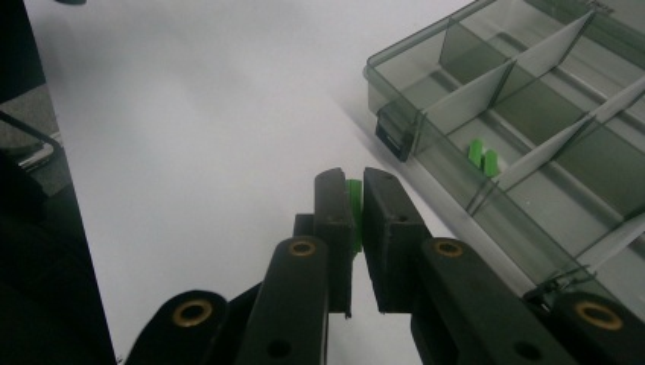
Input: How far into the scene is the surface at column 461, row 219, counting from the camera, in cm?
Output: 18.4 centimetres
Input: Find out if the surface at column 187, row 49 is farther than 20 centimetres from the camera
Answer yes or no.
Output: yes
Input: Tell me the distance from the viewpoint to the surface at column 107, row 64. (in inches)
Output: 11.1 inches
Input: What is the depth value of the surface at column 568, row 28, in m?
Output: 0.186 metres
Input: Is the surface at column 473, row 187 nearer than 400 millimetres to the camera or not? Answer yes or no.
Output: yes
